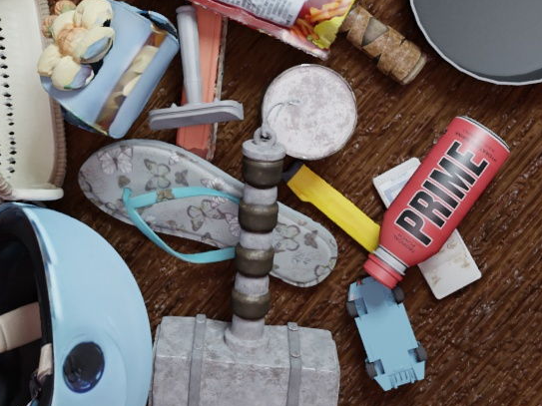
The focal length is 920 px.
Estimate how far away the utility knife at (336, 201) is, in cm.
91.8
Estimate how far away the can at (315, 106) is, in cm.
89.1
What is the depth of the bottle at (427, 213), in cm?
88.0
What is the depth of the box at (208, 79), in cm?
90.9
